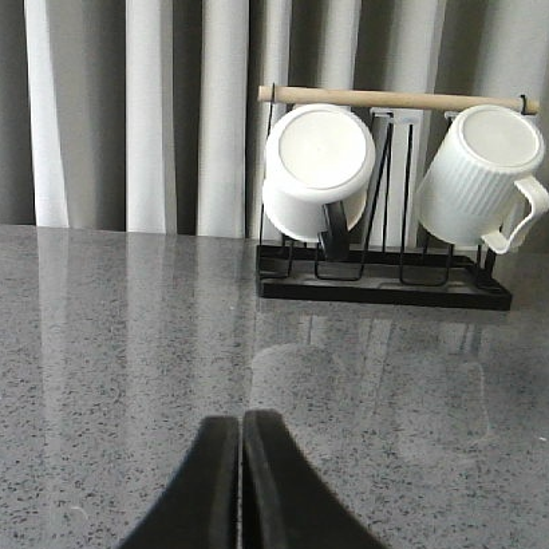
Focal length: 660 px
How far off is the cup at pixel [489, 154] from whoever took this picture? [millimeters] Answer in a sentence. The distance from the camera to the cup at pixel [489, 154] is 514 mm.
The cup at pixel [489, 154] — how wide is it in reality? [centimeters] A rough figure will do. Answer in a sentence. The breadth of the cup at pixel [489, 154] is about 10 cm.
